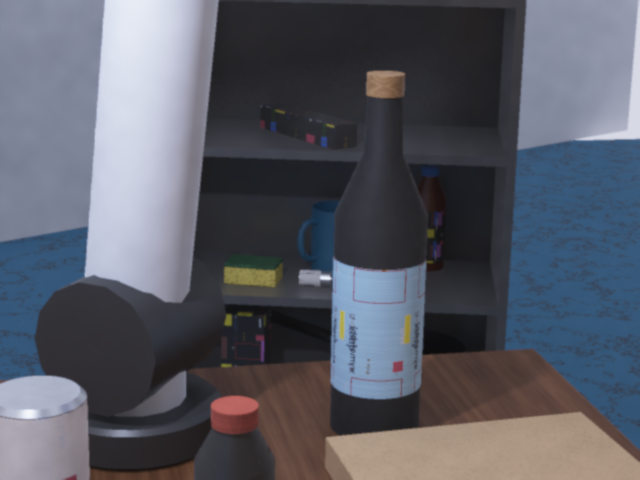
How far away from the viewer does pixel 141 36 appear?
36.09 inches

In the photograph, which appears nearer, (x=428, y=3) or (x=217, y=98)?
(x=428, y=3)

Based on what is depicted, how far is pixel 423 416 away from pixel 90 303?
1.037ft

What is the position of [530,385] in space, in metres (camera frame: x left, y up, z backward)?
(-0.195, -0.135, -1.180)

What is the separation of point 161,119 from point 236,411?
24.8 centimetres

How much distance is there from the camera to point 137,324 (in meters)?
0.958

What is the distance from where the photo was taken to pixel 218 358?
228.4 cm

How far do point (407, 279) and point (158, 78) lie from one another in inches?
10.12

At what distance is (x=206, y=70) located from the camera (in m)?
0.953

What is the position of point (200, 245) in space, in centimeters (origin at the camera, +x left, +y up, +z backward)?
(20.9, -1.0, -222.9)

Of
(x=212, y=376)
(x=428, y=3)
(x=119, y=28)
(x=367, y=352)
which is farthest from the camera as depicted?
(x=428, y=3)

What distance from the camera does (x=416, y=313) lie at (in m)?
1.036

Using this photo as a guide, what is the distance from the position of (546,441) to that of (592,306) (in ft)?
8.417

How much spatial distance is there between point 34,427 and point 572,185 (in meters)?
4.280

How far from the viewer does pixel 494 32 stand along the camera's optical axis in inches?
82.31

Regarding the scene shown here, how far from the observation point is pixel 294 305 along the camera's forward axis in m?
1.989

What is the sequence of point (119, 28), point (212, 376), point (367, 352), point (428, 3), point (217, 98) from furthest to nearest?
1. point (217, 98)
2. point (428, 3)
3. point (212, 376)
4. point (367, 352)
5. point (119, 28)

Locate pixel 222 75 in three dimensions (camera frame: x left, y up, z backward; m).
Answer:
(0.164, 0.277, -2.145)

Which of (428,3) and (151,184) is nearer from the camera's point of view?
(151,184)

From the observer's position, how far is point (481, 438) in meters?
1.001

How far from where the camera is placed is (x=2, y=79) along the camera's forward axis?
12.746ft

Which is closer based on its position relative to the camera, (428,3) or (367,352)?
(367,352)

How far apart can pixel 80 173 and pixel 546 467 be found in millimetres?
3345
